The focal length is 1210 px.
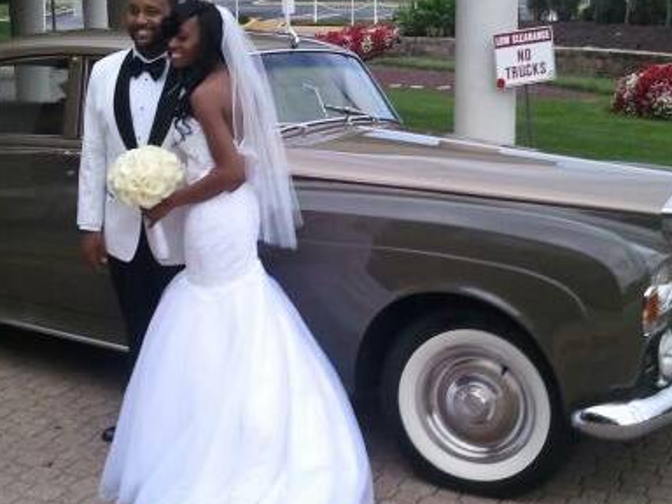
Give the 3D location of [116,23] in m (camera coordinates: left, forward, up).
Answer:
(2.80, 15.39, 2.91)

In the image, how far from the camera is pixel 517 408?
14.6 feet

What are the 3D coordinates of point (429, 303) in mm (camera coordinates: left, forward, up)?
(-350, 4568, -194)

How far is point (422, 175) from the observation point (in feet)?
15.6

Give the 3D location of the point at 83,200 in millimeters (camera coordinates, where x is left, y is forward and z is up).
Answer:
(989, 4715, 202)

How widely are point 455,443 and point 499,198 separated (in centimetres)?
94

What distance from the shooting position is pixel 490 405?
4470mm

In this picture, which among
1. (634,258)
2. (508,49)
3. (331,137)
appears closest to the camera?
(634,258)

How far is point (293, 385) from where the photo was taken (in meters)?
4.29

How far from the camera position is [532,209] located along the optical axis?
14.7ft

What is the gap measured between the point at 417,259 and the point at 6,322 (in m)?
2.36

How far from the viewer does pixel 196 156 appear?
4472mm

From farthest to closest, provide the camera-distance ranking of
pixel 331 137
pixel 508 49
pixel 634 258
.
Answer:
pixel 508 49
pixel 331 137
pixel 634 258

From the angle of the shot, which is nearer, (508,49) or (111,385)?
(111,385)

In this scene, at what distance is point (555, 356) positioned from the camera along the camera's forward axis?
13.9ft

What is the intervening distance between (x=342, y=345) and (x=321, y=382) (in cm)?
43

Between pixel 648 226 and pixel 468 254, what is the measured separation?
65 centimetres

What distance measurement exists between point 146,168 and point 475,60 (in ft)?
17.2

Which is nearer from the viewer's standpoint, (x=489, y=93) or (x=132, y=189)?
(x=132, y=189)

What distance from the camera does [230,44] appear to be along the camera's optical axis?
173 inches

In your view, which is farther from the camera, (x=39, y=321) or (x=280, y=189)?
(x=39, y=321)

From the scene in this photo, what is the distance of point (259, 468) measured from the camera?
165 inches

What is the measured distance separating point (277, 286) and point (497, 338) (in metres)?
0.83
